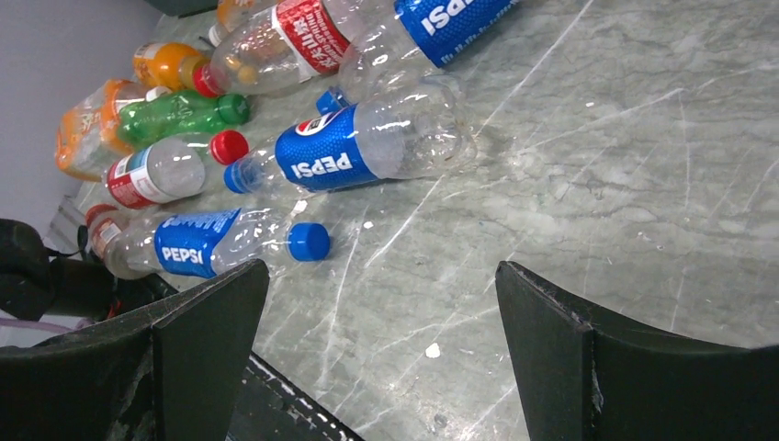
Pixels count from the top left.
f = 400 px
Input: the blue cap @ (310, 238) how wide
Give it in cm. Round it. Say it as you would aloud.
Output: Three centimetres.
Input: Roughly how far is the blue cap @ (310, 238) from the blue-labelled bottle @ (396, 137) in the actual scene in cm? Round it. Say it as you would aloud.
Output: Ten centimetres.
